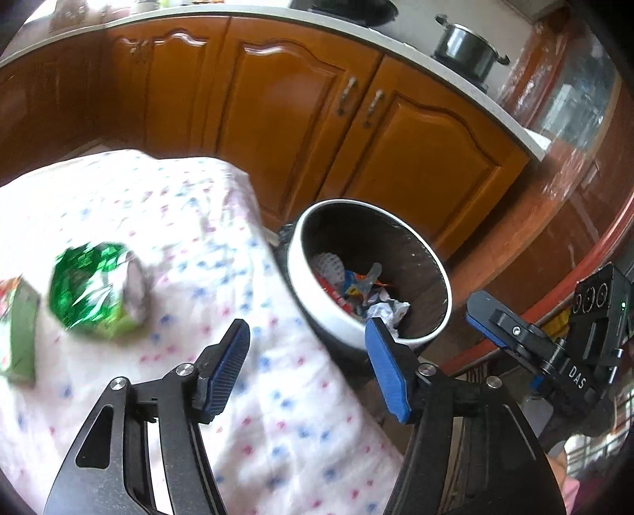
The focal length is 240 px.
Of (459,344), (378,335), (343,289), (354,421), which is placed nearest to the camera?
(378,335)

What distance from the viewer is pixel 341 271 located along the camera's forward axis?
33.6 centimetres

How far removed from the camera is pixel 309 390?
16.2cm

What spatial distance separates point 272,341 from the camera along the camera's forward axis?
0.579 feet

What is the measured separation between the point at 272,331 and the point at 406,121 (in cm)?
55.3

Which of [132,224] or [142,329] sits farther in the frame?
[132,224]

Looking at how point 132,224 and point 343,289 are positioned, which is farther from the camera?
point 343,289

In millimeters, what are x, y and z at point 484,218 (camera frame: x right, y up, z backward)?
(490, 115, -531)

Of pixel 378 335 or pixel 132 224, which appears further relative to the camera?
pixel 132 224

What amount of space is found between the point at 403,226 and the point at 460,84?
386 mm

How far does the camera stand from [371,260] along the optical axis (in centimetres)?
35.0

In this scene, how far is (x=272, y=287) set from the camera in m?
0.209

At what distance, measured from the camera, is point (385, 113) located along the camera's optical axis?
484 mm

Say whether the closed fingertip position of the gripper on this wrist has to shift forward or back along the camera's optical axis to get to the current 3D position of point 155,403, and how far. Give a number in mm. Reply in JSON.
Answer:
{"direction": "back", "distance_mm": 72}

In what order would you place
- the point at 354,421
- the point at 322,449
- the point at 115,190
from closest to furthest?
the point at 322,449, the point at 354,421, the point at 115,190

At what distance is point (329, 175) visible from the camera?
64.9cm

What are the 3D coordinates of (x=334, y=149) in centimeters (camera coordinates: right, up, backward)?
(7.6, 28.9, -59.3)

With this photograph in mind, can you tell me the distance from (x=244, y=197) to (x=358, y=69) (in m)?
0.437

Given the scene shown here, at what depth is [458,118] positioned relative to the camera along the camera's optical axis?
415 mm

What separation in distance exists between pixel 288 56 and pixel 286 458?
2.393ft

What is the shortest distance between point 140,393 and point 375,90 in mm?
633

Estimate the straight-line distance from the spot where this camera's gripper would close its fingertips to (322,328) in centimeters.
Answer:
7.9

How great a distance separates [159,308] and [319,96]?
0.584 meters

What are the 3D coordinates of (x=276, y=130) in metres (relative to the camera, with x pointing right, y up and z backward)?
(-0.081, 0.363, -0.612)

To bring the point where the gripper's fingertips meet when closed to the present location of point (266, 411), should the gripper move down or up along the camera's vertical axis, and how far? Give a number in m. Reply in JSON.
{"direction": "down", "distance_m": 0.069}

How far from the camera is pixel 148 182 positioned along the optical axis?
238 millimetres

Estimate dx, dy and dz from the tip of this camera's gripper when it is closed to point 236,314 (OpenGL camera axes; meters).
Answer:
(-0.054, -0.007, -0.053)
